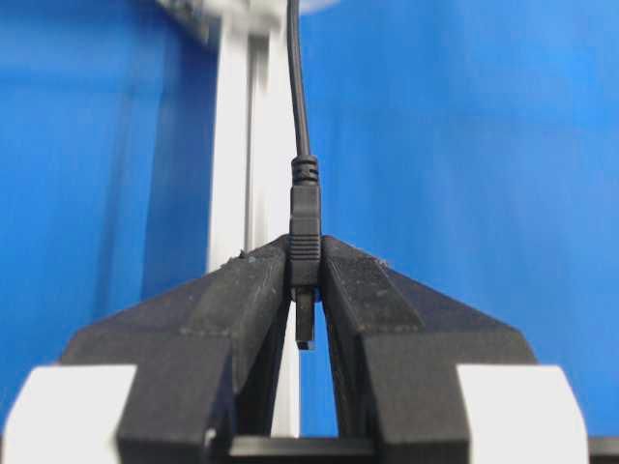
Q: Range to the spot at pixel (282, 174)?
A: 21.3 centimeters
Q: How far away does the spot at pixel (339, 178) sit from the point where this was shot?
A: 24.2 centimeters
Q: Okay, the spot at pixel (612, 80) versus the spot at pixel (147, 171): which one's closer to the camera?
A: the spot at pixel (147, 171)
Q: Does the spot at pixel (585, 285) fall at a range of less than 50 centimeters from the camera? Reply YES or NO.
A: YES
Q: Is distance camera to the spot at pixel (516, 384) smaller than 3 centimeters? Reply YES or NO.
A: NO
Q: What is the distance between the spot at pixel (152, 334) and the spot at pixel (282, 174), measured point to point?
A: 14.2 centimeters
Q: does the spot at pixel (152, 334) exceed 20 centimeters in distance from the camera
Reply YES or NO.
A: NO
